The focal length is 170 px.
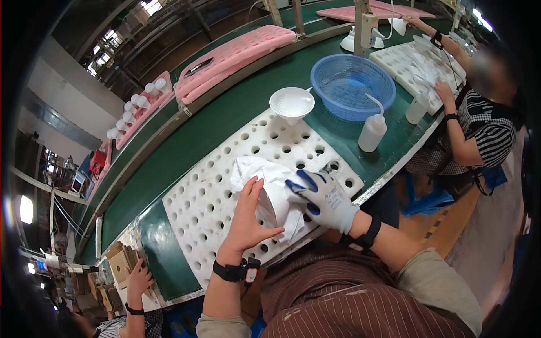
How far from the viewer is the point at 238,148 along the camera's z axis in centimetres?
51.5

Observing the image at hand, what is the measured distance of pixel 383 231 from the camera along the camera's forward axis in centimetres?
29.3

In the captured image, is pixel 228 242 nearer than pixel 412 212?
Yes

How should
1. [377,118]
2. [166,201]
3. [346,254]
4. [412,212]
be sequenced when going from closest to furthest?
[377,118]
[346,254]
[166,201]
[412,212]

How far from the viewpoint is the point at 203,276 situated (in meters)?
0.416

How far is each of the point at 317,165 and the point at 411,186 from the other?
2.871ft

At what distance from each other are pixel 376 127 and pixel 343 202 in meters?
0.212

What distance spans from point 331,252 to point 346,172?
0.739ft

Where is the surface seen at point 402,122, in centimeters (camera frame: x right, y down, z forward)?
(46.0, -18.3, 46.1)

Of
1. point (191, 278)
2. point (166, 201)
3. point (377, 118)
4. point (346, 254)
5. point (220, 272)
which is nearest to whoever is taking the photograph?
point (220, 272)

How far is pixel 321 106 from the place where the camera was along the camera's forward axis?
536mm

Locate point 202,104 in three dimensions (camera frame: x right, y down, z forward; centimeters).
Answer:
(-28.9, -29.3, 64.0)

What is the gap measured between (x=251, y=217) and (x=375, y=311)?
0.930 feet

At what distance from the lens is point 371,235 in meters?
0.299

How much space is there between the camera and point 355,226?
312 mm

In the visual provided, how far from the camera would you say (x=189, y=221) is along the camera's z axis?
1.572 feet

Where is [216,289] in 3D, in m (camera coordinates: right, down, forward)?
(-0.112, 0.237, 0.287)

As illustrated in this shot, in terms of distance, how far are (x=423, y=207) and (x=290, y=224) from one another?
3.453ft

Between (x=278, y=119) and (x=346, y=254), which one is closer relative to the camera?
(x=346, y=254)

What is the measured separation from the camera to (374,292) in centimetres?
19.2

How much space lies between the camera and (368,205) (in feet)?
1.452

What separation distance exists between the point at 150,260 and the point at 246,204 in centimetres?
55.4

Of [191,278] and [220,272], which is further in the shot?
[191,278]
